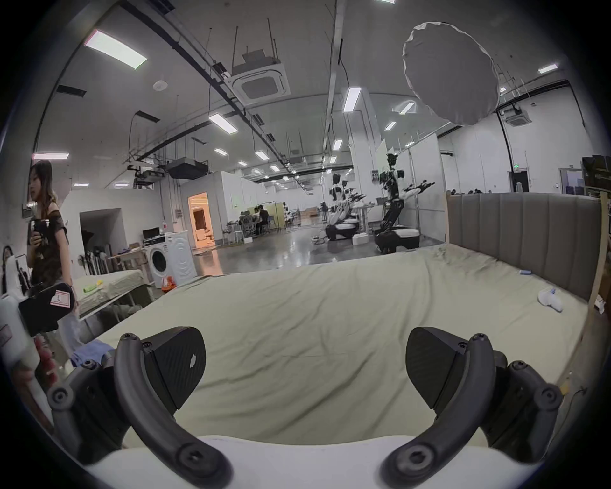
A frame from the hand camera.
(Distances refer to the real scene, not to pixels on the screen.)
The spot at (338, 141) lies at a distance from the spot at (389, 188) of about 5.54 meters.
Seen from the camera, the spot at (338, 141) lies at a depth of 6.83 meters.
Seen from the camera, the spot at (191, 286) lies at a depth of 1.02 meters.
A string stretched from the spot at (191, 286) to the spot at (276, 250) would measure 3.36 meters.
